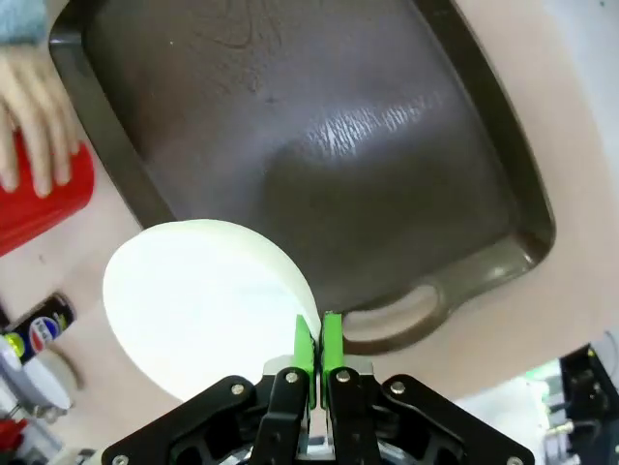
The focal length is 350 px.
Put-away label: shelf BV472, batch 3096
Please report the distance between the lens and the white bowl near (194, 300). I need it in millimeters. Just the number. 163
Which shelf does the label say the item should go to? BV472
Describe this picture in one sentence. A gripper with green tips is at the edge of a white, bowl-like object beside a large dark tray with a handle, while a person's hand rests on a red object at the left.
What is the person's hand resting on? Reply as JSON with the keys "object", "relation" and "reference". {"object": "hand", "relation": "on", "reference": "red object"}
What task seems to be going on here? Moving a white bowl with a gripper
What's the as-the-crow-flies distance from the point at (452, 367) to the white bowl near (194, 300) in millimeters? Just the number. 246
Depth order question: does the point at (513, 354) come after the point at (563, 253) going away from the camera? yes
